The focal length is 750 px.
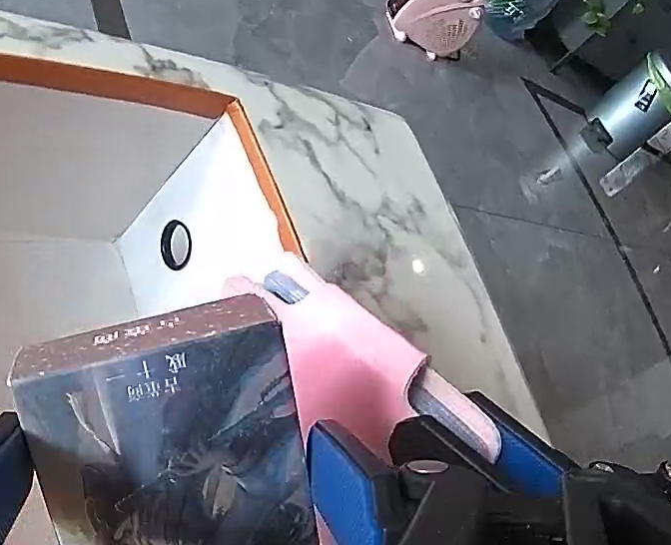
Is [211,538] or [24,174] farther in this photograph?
[24,174]

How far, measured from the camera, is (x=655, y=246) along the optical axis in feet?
8.24

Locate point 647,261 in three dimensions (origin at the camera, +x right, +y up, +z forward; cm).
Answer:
(105.9, 3.2, 234.9)

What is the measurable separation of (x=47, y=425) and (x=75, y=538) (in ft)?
0.07

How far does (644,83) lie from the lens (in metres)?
2.54

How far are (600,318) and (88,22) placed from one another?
1.40 m

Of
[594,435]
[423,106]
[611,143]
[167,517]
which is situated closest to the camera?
[167,517]

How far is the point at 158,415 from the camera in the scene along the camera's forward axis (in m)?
0.12

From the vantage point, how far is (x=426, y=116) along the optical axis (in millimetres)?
1761

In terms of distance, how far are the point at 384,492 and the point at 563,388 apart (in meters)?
1.51

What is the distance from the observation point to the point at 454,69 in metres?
2.06

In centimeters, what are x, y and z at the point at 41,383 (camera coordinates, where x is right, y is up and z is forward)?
(-4.8, -1.9, 11.6)

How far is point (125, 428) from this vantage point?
12.0cm

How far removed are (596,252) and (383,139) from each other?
5.162 feet

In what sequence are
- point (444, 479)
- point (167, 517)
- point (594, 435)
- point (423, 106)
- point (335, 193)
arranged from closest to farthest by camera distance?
point (444, 479) < point (167, 517) < point (335, 193) < point (594, 435) < point (423, 106)

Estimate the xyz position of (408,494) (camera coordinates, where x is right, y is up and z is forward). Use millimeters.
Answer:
(11, -32, 104)

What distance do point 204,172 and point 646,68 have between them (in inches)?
103.19

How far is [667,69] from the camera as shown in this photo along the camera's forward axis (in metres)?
2.49

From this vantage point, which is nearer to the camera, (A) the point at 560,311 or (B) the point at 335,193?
(B) the point at 335,193

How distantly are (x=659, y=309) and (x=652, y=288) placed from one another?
79mm

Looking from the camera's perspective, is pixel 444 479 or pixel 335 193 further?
pixel 335 193

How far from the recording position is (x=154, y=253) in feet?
1.16

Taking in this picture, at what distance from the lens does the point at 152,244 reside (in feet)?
1.17
